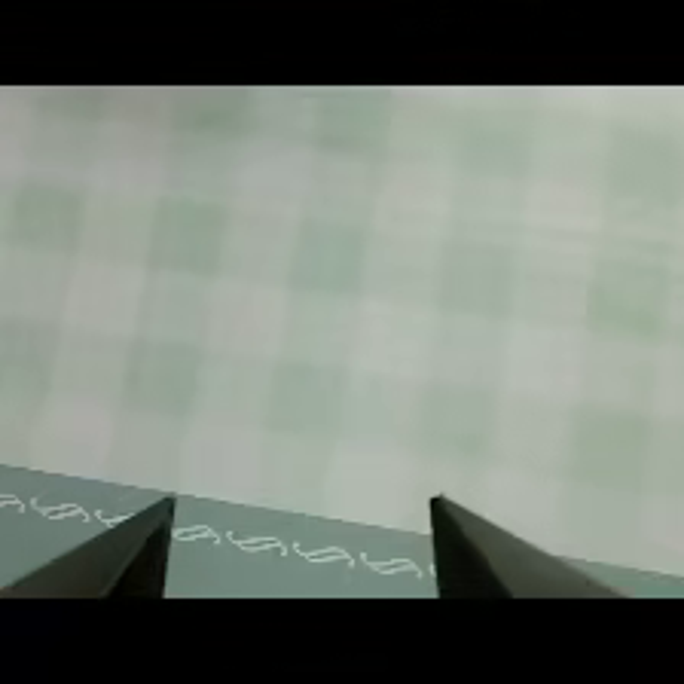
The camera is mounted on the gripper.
Q1. In this picture, how far from the camera is the spot at (300, 172)? Round it.
A1. Roughly 15 inches from the viewpoint.

Q2. Camera distance of the spot at (456, 334)? Round it.
A2. I'd estimate 15 inches.

Q3. How far is the spot at (560, 343) from me, looking through this camera? Round it.
A3. The depth is 15 inches.

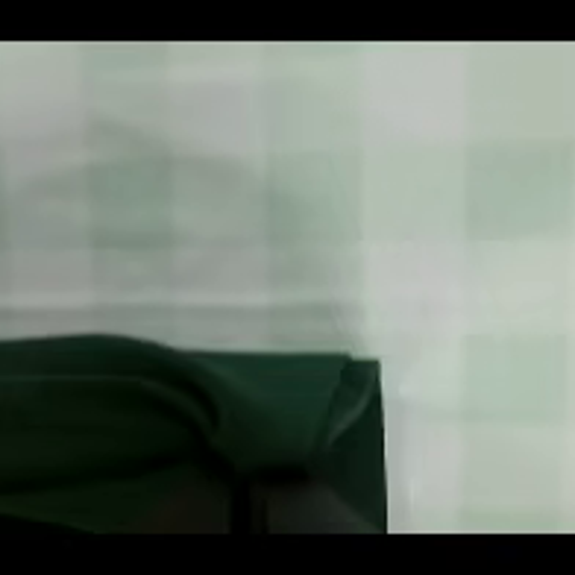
Q4. In this picture, how far from the camera is the spot at (420, 397)? Round it.
A4. Roughly 12 inches from the viewpoint.

Q5. Camera distance of the spot at (368, 198)? Round it.
A5. I'd estimate 11 inches.

Q6. How far is the spot at (233, 206) from me, looking through this camera? Round it.
A6. The depth is 12 inches.

